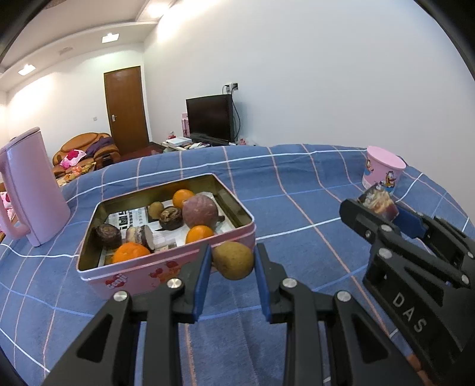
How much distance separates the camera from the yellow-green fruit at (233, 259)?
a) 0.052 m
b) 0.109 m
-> b
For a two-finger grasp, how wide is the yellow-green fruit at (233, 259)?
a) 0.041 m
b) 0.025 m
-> b
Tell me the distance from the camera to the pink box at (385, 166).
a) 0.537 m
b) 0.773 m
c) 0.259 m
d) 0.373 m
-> c
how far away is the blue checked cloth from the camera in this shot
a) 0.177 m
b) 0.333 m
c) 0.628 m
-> b
